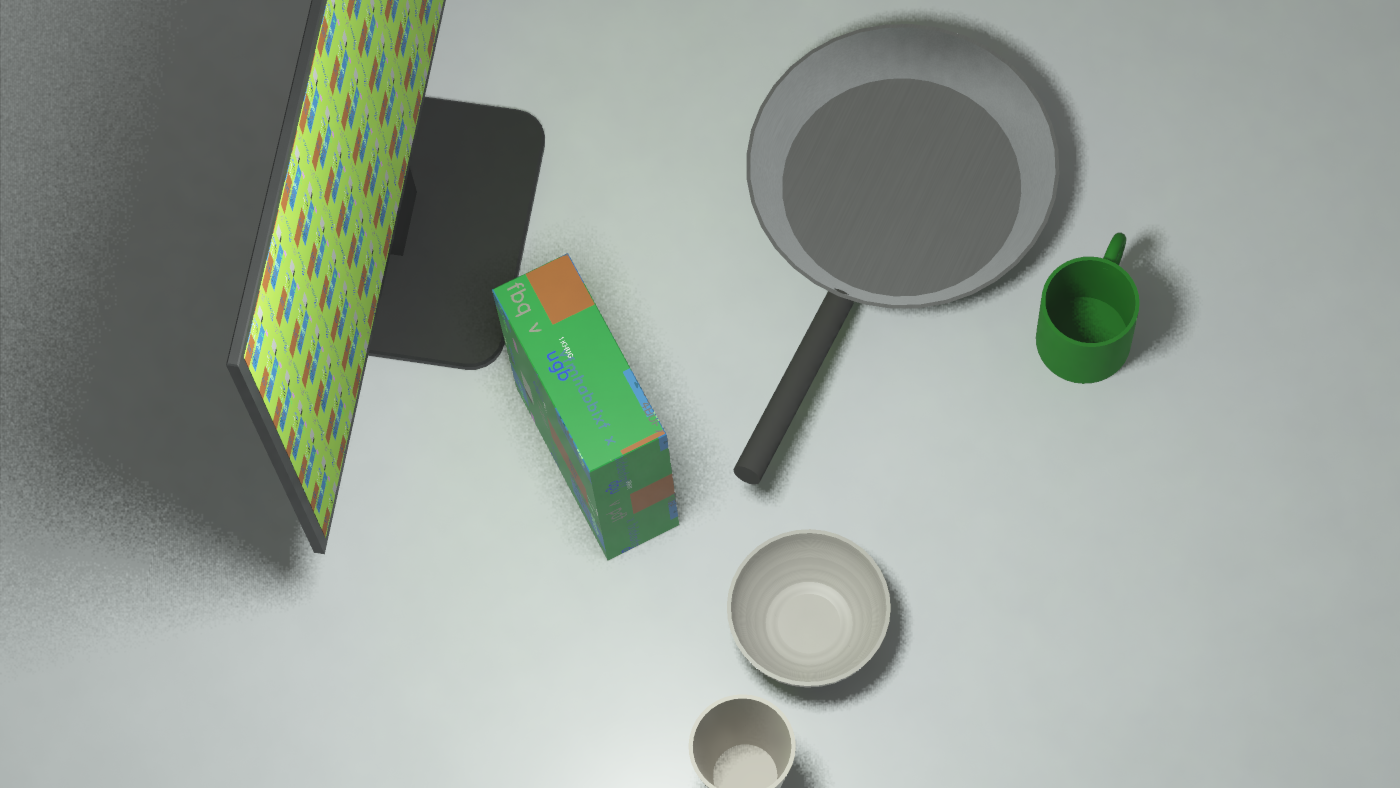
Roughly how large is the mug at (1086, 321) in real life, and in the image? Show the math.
Physical size ≈ 9.6 cm
Edges: (1078, 382), (1096, 257)
Size in the image = √((1096 - 1078)² + (382 - 257)²) = 126 px
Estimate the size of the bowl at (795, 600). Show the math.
Physical size ≈ 11.8 cm
Edges: (736, 571), (880, 643)
Size in the image = √((880 - 736)² + (643 - 571)²) = 161 px
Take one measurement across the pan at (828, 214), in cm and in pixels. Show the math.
Physical size ≈ 18.5 cm
Edges: (753, 126), (906, 307)
Size in the image = √((906 - 753)² + (307 - 126)²) = 237 px
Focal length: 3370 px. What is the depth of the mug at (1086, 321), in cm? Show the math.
Distance from the camera = focal length · physical size / size in the image = 3370 · 9.6 / 126 = 256.8 cm
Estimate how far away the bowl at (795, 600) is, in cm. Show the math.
Distance from the camera = focal length · physical size / size in the image = 3370 · 11.8 / 161 = 247.0 cm
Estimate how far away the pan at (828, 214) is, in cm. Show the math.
Distance from the camera = focal length · physical size / size in the image = 3370 · 18.5 / 237 = 263.1 cm
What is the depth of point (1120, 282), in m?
2.53
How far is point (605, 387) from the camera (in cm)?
236.3
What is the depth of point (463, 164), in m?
2.64
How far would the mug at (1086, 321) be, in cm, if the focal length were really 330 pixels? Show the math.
Distance from the camera = focal length · physical size / size in the image = 330 · 9.6 / 126 = 25.1 cm
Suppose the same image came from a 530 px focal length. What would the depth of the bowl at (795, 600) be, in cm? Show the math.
Distance from the camera = focal length · physical size / size in the image = 530 · 11.8 / 161 = 38.8 cm
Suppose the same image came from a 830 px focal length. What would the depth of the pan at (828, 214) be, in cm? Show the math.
Distance from the camera = focal length · physical size / size in the image = 830 · 18.5 / 237 = 64.8 cm
